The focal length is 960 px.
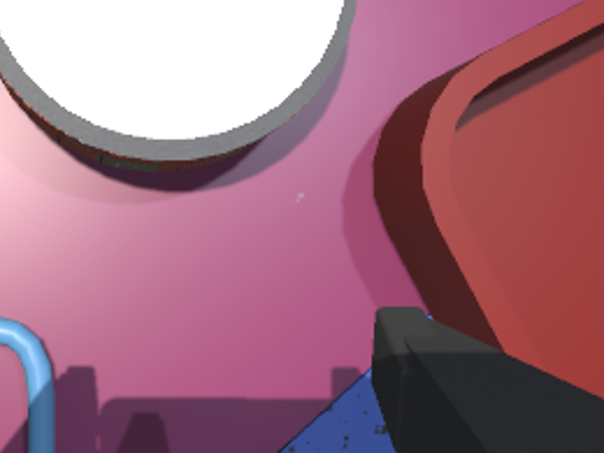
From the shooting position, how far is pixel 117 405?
0.744ft

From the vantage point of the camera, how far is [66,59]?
192 mm

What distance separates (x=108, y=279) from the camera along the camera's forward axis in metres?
0.227

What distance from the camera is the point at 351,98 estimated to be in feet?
0.794

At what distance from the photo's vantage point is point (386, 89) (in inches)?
9.61
